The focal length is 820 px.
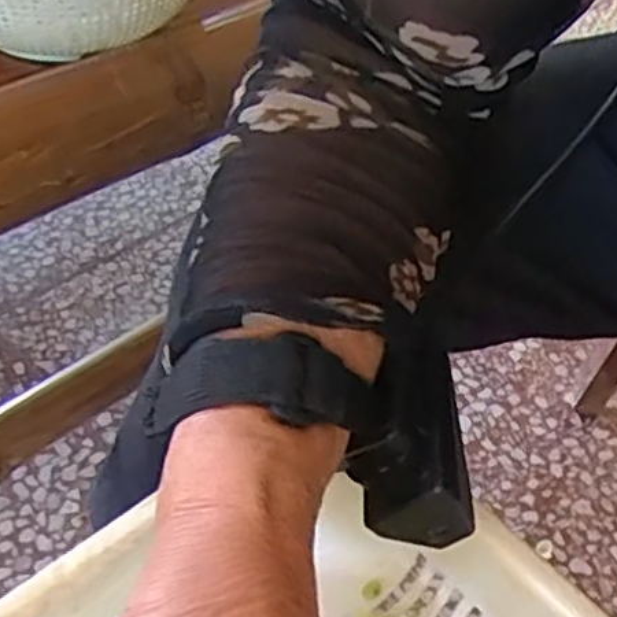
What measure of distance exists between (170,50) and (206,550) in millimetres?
322

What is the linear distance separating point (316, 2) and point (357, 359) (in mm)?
127

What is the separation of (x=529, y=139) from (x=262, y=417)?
22.1cm

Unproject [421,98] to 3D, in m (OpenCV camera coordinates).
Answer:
(0.040, -0.074, 0.292)

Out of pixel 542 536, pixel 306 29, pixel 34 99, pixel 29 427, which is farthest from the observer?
pixel 542 536

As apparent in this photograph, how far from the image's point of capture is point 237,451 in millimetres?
221

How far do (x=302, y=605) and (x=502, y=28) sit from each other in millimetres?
189

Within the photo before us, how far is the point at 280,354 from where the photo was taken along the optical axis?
0.236 metres

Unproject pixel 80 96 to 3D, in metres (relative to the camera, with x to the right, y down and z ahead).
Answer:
(-0.112, -0.103, 0.409)

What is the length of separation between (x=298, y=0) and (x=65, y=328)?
62.9 cm

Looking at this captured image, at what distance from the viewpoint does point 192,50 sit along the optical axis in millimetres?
458

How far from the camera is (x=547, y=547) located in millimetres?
745

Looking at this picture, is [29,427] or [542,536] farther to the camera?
[542,536]

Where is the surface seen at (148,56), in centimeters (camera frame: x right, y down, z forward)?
(-8.4, -13.3, 44.2)

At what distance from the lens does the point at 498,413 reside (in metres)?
0.849

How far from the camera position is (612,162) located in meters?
0.390

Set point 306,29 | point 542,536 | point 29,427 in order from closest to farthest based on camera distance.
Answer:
1. point 306,29
2. point 29,427
3. point 542,536

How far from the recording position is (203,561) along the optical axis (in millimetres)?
202

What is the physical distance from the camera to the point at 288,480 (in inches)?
8.66

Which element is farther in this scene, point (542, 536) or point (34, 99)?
point (542, 536)

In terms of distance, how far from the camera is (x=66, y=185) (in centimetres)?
41.1

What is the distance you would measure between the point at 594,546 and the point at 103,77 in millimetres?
601

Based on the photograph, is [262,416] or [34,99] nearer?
[262,416]
